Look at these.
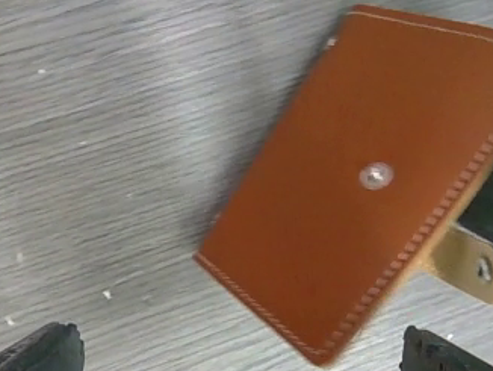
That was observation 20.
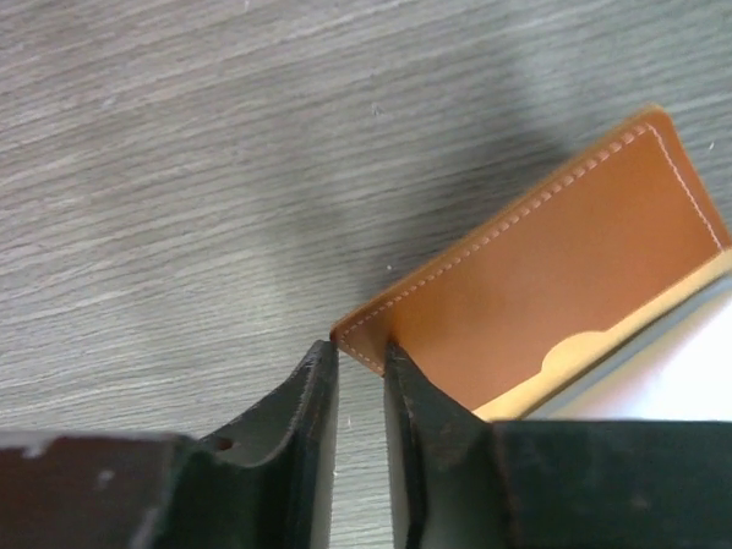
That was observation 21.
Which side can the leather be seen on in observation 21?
Right.
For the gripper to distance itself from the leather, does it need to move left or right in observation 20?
Left.
